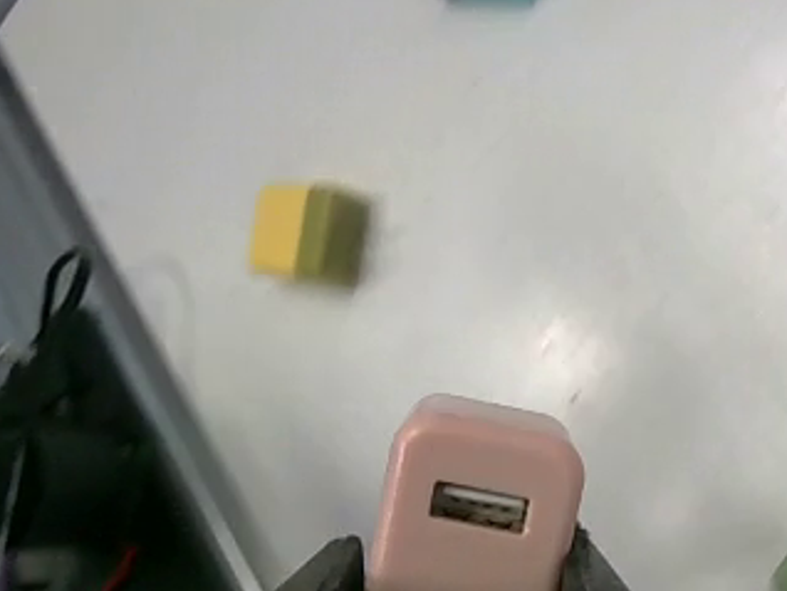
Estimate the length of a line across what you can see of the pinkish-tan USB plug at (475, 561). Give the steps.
Actual span ≈ 2.4 cm
Edges: (374, 539), (558, 580)
Apparent span = sqrt((558 - 374)^2 + (580 - 539)^2) = 189 px
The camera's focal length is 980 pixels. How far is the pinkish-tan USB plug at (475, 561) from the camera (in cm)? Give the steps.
Depth = focal length * actual span / apparent span = 980 * 2.4 / 189 = 12.4 cm
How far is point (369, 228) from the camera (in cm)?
43.2
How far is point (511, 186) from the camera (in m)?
0.398
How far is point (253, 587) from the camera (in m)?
0.451
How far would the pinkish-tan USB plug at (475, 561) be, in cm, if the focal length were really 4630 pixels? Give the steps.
Depth = focal length * actual span / apparent span = 4630 * 2.4 / 189 = 58.8 cm
